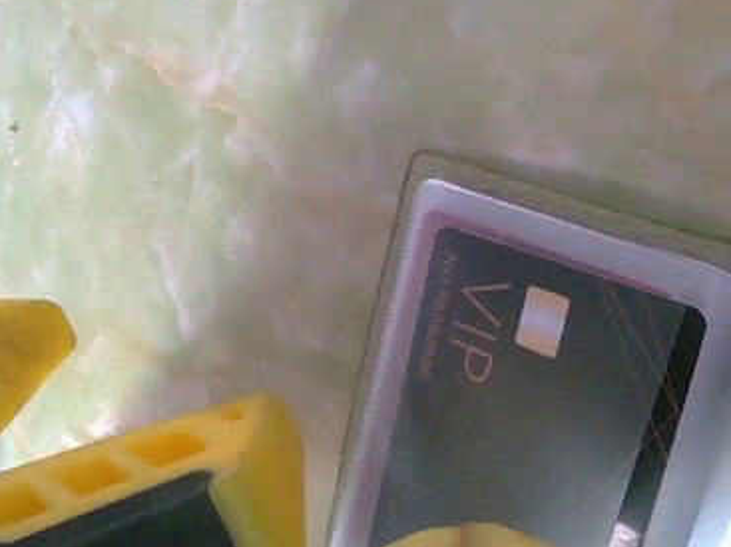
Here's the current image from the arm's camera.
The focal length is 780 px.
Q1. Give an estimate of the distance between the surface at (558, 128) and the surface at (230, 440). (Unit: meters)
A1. The distance is about 0.081 meters.

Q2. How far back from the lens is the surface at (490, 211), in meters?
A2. Approximately 0.145 meters.

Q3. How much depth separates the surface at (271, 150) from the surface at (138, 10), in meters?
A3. The gap is 0.036 meters.

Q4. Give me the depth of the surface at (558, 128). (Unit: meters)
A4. 0.143 meters, roughly.

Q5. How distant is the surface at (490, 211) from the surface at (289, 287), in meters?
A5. Best guess: 0.066 meters.

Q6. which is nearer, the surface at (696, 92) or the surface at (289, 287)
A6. Should be the surface at (696, 92).

